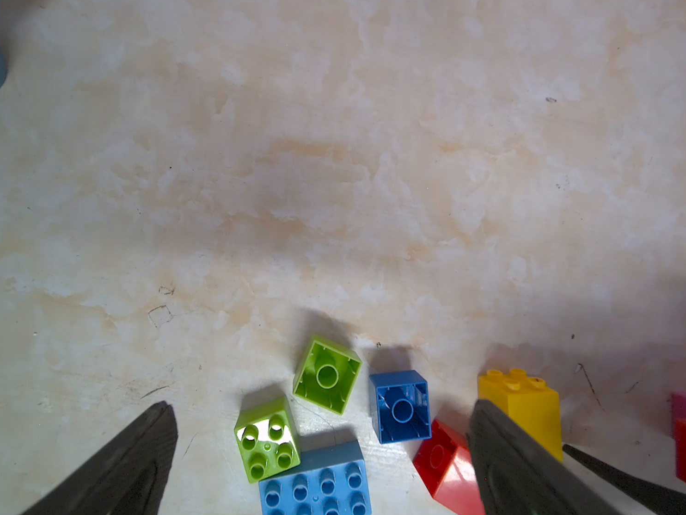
To shift a digital zoom from framing the blue brick near (x=318, y=495) to framing the yellow brick near (x=522, y=395), which horizontal direction must the view pan in the image, left or right?
A) left
B) right
B) right
As the camera sees it, on which side, right or left, is the yellow brick near (x=522, y=395) free to be touched without a sideways swipe also catching the green brick near (x=324, y=380)?
A) left
B) right
B) right
Sweeping a ruler's edge top-to-bottom across the picture, which object does it meet first, the green brick near (x=324, y=380) or the blue brick near (x=318, y=495)?
A) the green brick
B) the blue brick
A) the green brick
